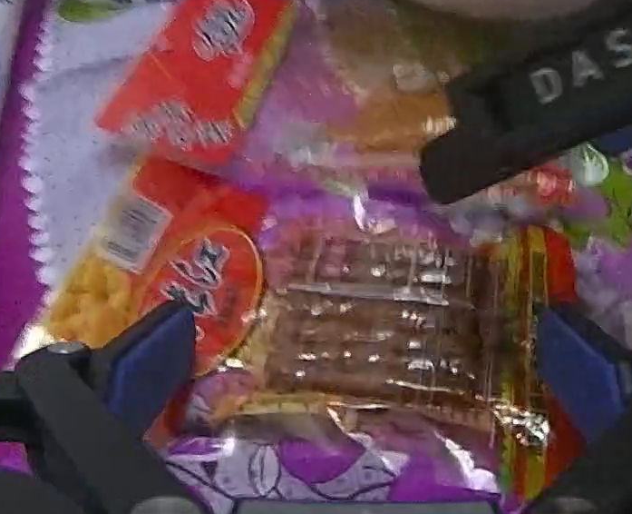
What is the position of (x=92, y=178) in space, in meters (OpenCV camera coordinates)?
(-0.075, -0.024, 0.217)

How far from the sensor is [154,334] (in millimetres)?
123

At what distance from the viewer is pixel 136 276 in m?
0.189

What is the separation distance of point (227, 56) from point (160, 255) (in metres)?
0.092

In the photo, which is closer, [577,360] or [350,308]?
[577,360]

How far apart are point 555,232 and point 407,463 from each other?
0.091m

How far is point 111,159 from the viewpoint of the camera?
0.222 meters

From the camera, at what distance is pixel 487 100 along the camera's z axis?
11.3cm

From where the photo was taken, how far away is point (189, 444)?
0.154 meters

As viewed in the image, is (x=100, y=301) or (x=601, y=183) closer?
(x=100, y=301)

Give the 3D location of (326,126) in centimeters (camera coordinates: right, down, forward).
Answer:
(0.4, -4.4, 22.8)

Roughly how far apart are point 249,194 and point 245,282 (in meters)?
0.034

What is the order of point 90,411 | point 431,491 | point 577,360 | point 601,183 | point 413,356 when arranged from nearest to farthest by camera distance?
point 90,411, point 577,360, point 431,491, point 413,356, point 601,183

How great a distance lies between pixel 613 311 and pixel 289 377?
0.093 metres

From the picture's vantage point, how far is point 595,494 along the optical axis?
6.6 centimetres

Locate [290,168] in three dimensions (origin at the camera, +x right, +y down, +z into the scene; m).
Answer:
(-0.008, -0.028, 0.217)

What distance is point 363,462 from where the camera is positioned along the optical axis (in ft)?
0.496

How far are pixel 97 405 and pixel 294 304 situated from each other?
0.327ft

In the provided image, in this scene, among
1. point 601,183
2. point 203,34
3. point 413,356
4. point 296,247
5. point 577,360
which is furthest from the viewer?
point 203,34

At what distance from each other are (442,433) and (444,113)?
11.9 centimetres

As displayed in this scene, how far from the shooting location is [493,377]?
0.164 m

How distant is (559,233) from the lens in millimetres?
200

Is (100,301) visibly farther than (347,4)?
No
